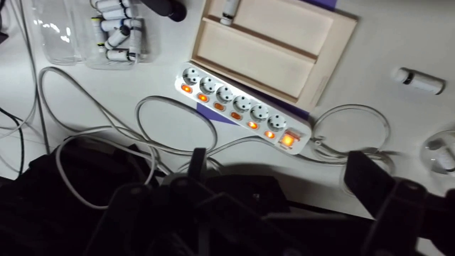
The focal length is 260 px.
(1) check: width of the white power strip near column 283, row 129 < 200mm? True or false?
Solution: True
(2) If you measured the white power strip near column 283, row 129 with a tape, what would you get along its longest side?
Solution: 313mm
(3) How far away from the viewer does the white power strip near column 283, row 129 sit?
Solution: 552mm
